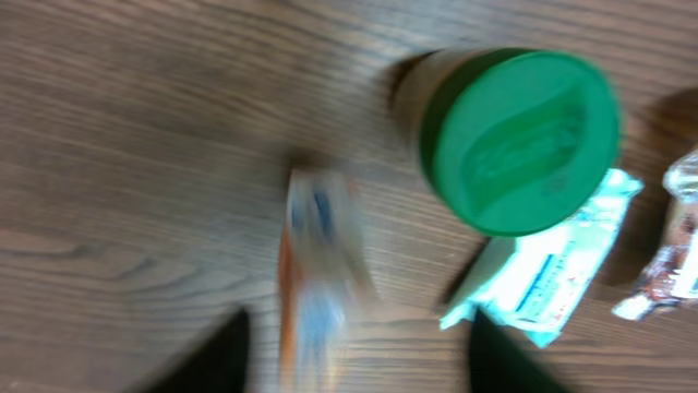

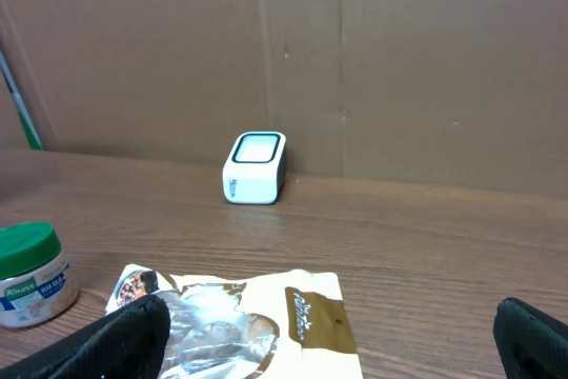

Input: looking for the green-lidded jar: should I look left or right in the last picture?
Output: left
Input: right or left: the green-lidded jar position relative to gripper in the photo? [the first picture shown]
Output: right
